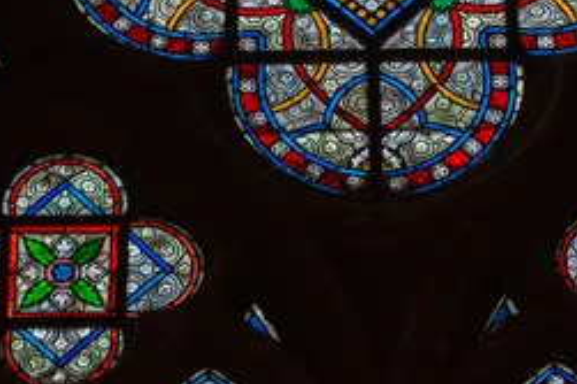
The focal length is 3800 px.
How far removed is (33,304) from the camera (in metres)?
17.1

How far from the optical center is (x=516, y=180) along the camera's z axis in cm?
1713

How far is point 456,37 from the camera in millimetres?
17787

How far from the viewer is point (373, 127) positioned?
1749cm

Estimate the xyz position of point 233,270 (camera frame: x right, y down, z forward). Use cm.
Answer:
(-25, 35, 1701)

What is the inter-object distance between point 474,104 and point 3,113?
2.18 metres

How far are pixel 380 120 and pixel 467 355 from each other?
1.32m

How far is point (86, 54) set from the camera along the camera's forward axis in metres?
17.6

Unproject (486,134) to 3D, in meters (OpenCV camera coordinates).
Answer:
(0.91, -0.26, 17.45)

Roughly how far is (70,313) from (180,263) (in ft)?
1.80

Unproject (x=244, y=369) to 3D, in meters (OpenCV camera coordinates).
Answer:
(-0.19, 0.78, 16.86)

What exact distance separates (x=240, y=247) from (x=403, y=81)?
47.8 inches

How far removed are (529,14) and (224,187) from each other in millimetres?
1733

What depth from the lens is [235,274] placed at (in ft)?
55.9

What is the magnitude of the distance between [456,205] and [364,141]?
637 mm

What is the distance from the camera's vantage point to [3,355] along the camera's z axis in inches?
667

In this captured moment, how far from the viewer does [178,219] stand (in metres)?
17.2

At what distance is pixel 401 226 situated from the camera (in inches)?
671
